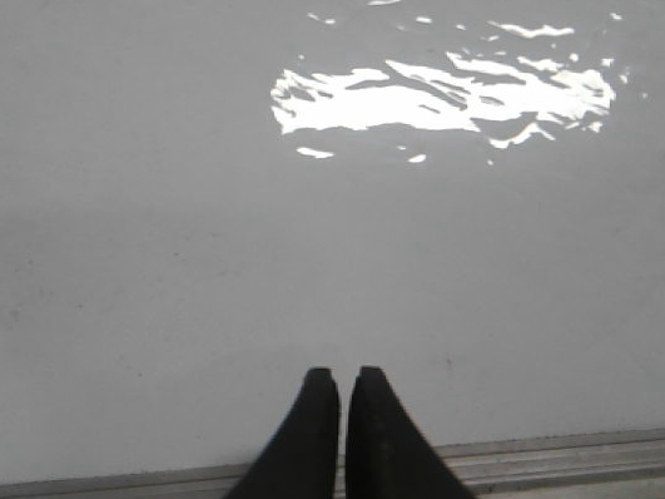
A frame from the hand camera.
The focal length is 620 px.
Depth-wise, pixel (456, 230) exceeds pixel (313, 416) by 91mm.
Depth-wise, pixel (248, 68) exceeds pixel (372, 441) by 99mm.
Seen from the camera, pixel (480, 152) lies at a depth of 187mm.
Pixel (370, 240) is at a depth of 181mm.
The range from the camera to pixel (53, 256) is 175mm.
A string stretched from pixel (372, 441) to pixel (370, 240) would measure 99mm.
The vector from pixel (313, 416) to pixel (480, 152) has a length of 119mm.
